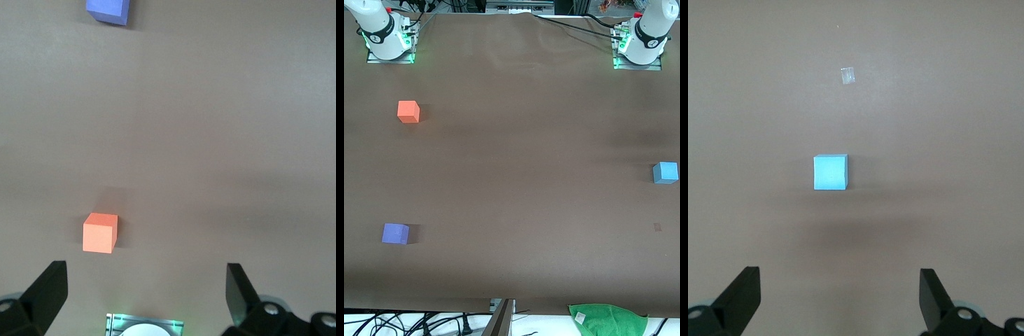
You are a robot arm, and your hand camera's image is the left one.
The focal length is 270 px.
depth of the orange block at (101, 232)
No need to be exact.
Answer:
56 centimeters
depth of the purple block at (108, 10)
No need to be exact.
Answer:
45 centimeters
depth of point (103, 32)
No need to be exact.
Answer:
52 centimeters
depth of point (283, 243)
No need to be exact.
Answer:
62 centimeters
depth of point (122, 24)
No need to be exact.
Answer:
51 centimeters
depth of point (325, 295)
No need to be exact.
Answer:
66 centimeters
